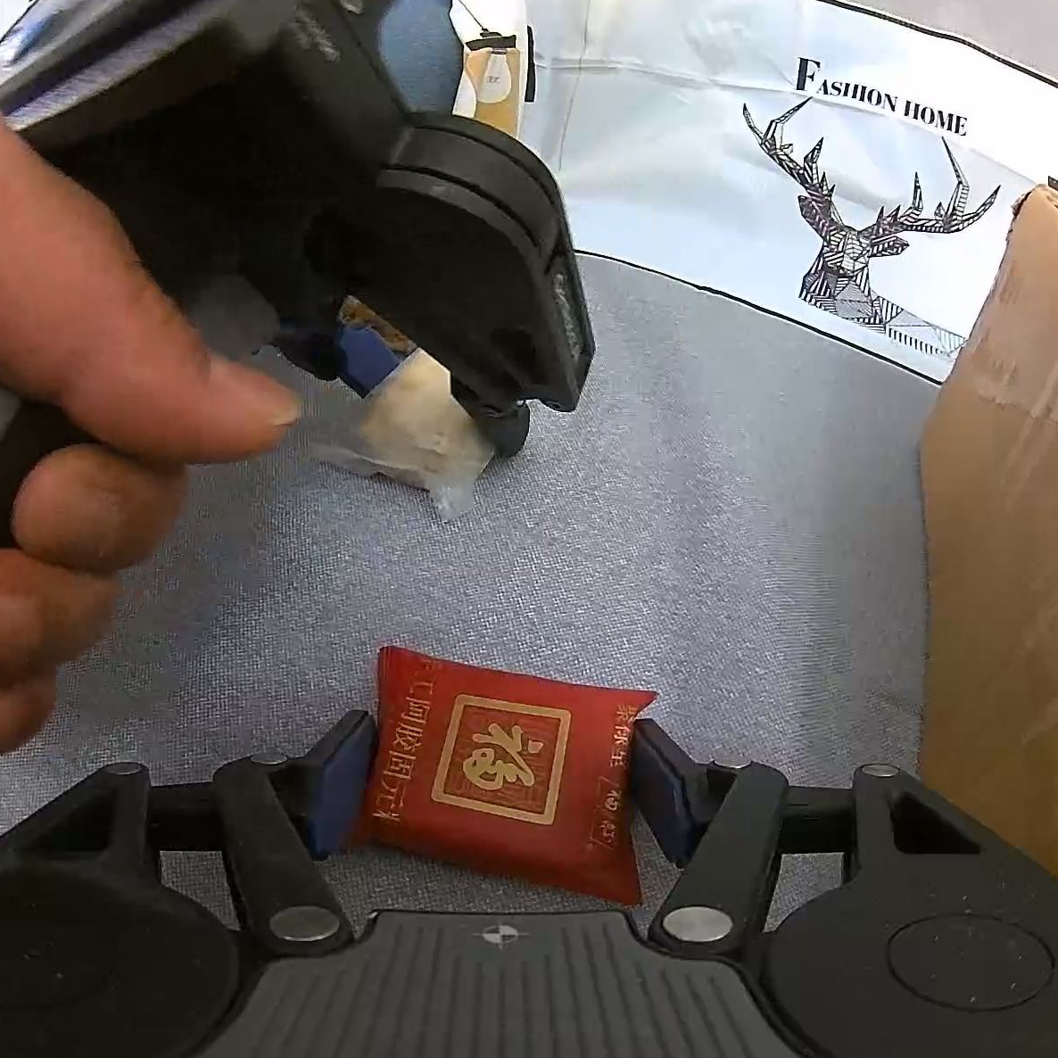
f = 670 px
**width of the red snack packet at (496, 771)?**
4.9 centimeters

